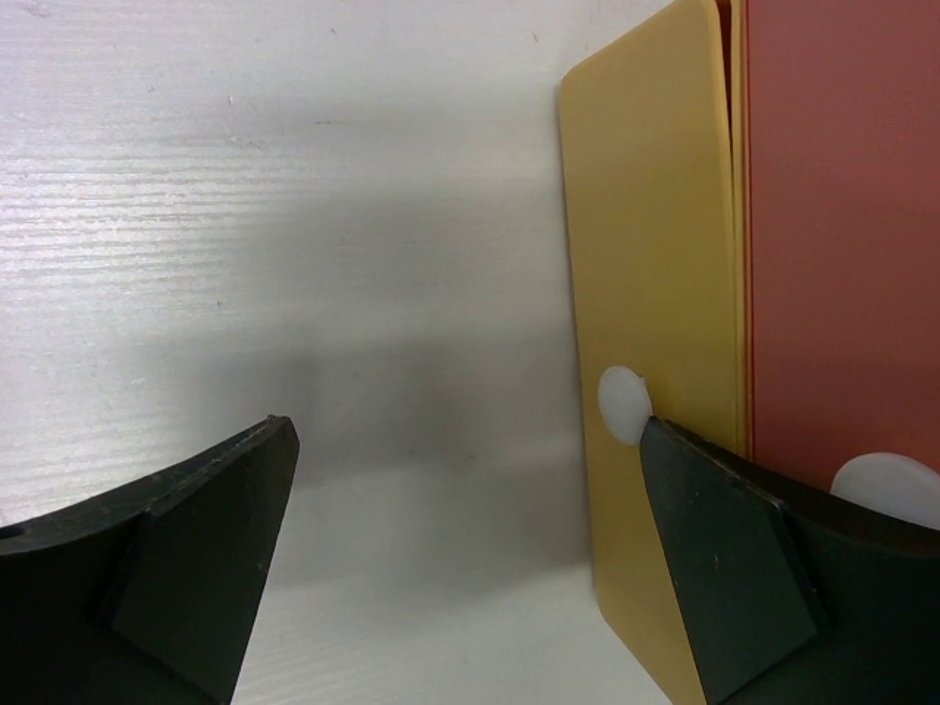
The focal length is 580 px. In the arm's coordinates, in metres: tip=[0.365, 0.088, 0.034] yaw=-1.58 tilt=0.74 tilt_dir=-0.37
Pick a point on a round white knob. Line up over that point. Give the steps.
Round white knob: at (624, 403)
Where the gripper would land: (434, 400)
Error right in the picture ≈ 0.042 m
Error up in the picture ≈ 0.005 m
Picture right, in the arm's axes = (cos(yaw), sin(yaw)) = (cos(-1.58), sin(-1.58)) = (-0.009, -1.000)
Picture up, in the arm's axes = (-sin(yaw), cos(yaw)) = (1.000, -0.009)
Move = error right · picture right + error up · picture up = 0.042 · (-0.009, -1.000) + 0.005 · (1.000, -0.009) = (0.005, -0.042) m
Target = tip + move = (0.365, 0.088) + (0.005, -0.042) = (0.370, 0.046) m
Length of the move = √(0.005² + (-0.042)²) = 0.042 m
Lined up before moving (within 0.02 m)? 0.042 ≥ 0.02, so no
